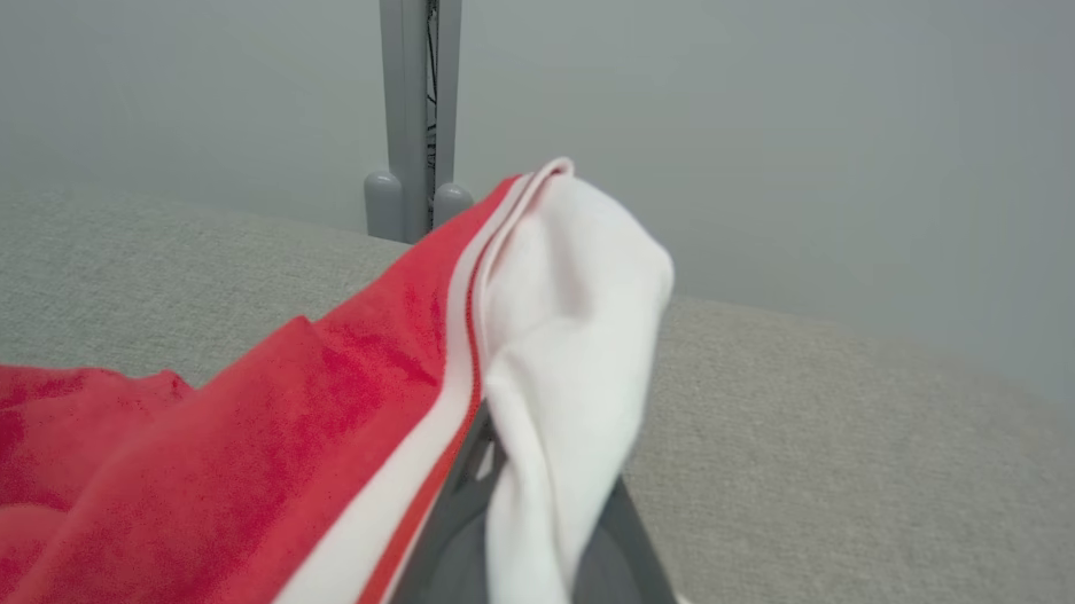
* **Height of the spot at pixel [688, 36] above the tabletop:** 2.5 inches
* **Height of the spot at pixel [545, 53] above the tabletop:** 1.1 inches
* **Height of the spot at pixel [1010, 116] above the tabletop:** 2.5 inches
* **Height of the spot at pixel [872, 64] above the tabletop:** 2.9 inches
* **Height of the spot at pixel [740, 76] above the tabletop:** 1.7 inches
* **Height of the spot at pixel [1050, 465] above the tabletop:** 0.0 inches
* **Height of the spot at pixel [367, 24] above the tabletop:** 0.9 inches
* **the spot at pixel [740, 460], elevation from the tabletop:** 0.0 inches
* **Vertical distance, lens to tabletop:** 6.7 inches
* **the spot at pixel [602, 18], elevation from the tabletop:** 2.4 inches
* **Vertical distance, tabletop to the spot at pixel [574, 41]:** 1.6 inches
